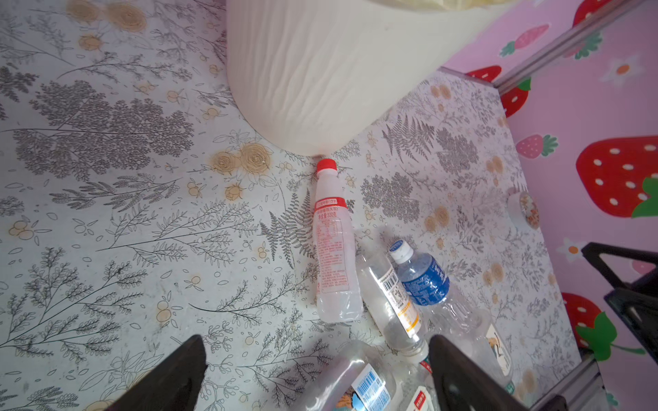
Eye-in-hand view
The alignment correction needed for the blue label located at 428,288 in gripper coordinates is 16 cm right and 15 cm down.
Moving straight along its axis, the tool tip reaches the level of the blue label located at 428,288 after 19 cm.
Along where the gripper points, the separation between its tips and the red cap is 27 cm.
